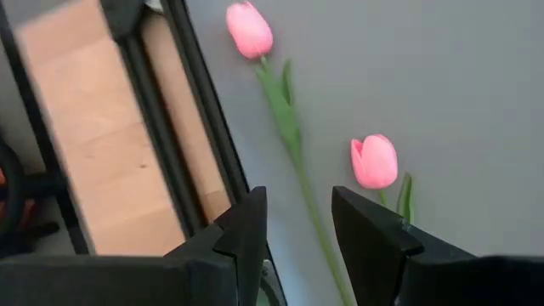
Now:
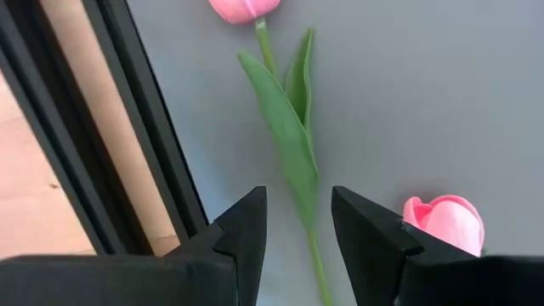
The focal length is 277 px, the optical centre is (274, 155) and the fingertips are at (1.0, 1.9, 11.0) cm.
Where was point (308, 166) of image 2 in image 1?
[293, 124]
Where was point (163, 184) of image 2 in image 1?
[216, 150]
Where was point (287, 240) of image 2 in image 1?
[284, 178]
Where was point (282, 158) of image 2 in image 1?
[279, 123]
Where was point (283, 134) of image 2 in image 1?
[278, 109]
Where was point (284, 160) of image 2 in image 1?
[279, 124]
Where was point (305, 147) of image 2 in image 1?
[290, 116]
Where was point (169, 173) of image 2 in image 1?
[219, 142]
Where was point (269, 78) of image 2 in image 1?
[270, 81]
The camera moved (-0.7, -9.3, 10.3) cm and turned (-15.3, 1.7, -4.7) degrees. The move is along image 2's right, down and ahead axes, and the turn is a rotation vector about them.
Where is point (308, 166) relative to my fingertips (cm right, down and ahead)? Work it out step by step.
In image 1: (293, 124)
Lens distortion: small
Without the rotation = (293, 124) rotated by (15.3, -1.7, 4.7) degrees = (292, 47)
Disparity in y = 47 - 166 = -119 px
Pixels from centre = 47 - 155 = -108 px
Depth = (focal length * move down - pixels from centre * move ahead) / disparity = (277 * (-9.3) - (-108) * 10.3) / (-119) = (-2576.1 - (-1112.4)) / (-119) = -1463.7 / (-119) = 12.3 cm
Right of the camera = (x - centre x) * depth / focal length = (308 - 274) * 12.3 / 277 = 1.5 cm
Down from the camera = (y - centre y) * depth / focal length = (166 - 155) * 12.3 / 277 = 0.5 cm
Offset = (right, down, depth) - fingertips = (1.5, 0.5, 12.3) - (1.0, 1.9, 11.0) = (0.5, -1.4, 1.3) cm
Between the fingers? no
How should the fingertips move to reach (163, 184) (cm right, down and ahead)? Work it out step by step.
In image 1: (216, 150)
Lens distortion: small
Without the rotation = (216, 150) rotated by (15.3, -1.7, 4.7) degrees = (208, 68)
Disparity in y = 68 - 184 = -116 px
Pixels from centre = 68 - 155 = -87 px
Depth = (focal length * move down - pixels from centre * move ahead) / disparity = (277 * (-9.3) - (-87) * 10.3) / (-116) = (-2576.1 - (-896.1)) / (-116) = -1680 / (-116) = 14.5 cm
Right of the camera = (x - centre x) * depth / focal length = (163 - 274) * 14.5 / 277 = -5.8 cm
Down from the camera = (y - centre y) * depth / focal length = (184 - 155) * 14.5 / 277 = 1.5 cm
Offset = (right, down, depth) - fingertips = (-5.8, 1.5, 14.5) - (1.0, 1.9, 11.0) = (-6.8, -0.4, 3.5) cm
Between the fingers? no
